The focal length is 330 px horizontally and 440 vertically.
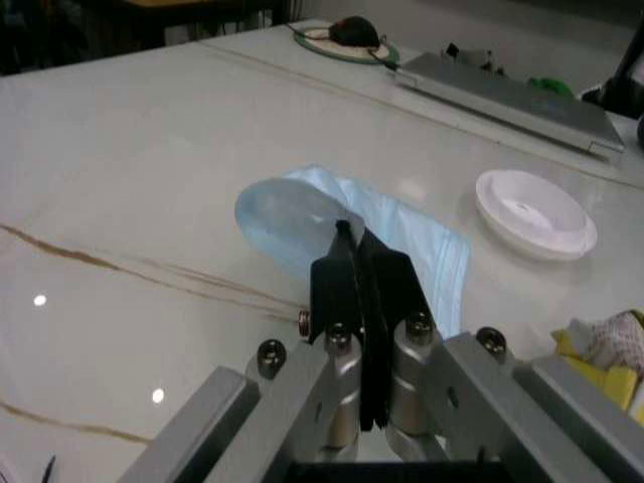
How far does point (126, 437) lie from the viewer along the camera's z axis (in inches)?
5.62

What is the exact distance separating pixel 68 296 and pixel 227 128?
0.206 meters

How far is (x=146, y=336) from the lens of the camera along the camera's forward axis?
0.577ft

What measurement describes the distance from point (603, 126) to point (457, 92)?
0.678 ft

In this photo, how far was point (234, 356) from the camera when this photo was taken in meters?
0.175

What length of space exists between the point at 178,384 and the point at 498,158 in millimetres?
390

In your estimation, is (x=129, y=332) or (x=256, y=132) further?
(x=256, y=132)

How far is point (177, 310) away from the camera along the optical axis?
19.0 cm

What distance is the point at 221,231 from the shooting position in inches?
9.39

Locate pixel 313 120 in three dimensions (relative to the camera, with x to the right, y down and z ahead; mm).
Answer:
(-10, -113, 395)

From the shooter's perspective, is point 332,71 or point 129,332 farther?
point 332,71

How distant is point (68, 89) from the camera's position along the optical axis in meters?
0.364

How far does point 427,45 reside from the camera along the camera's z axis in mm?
2214

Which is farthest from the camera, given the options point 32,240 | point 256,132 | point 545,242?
point 256,132

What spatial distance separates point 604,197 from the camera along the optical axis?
36.3 cm

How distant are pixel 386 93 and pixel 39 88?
0.438m

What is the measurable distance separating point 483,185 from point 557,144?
0.782 feet

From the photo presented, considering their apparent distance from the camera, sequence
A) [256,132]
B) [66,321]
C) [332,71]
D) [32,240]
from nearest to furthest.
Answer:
[66,321] → [32,240] → [256,132] → [332,71]

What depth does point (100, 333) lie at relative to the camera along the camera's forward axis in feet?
0.569

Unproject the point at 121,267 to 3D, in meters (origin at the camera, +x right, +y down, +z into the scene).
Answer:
(-0.127, 0.011, 0.205)

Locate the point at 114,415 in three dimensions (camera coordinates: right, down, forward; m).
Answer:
(-0.095, 0.059, 0.148)

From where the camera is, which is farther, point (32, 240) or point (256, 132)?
point (256, 132)

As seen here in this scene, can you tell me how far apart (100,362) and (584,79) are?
8.149ft
